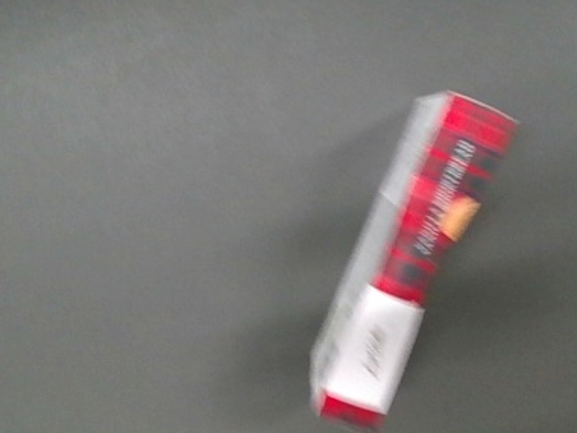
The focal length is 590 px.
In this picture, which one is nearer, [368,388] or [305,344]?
[368,388]

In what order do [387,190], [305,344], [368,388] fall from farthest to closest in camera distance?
[305,344] → [387,190] → [368,388]

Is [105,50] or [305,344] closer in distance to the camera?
[105,50]

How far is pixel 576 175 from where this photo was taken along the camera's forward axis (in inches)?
17.02

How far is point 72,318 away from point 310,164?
0.217 m

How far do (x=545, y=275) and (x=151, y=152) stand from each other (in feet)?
1.021

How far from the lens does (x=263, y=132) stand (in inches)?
17.01

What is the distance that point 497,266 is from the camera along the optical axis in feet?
1.455

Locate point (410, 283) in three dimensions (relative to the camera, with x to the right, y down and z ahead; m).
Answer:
(0.073, 0.040, 0.345)

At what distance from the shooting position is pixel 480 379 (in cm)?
45.7

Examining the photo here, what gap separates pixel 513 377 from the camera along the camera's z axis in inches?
17.96

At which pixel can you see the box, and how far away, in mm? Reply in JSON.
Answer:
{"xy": [413, 266], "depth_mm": 344}

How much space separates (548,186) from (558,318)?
0.343 feet

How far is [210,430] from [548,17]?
40.1 cm

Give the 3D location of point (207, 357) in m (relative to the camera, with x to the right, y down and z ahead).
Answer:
(-0.064, 0.111, 0.458)

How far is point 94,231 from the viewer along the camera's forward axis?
0.444 metres

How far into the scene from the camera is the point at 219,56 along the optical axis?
1.394ft

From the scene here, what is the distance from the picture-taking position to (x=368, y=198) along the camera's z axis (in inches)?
17.25
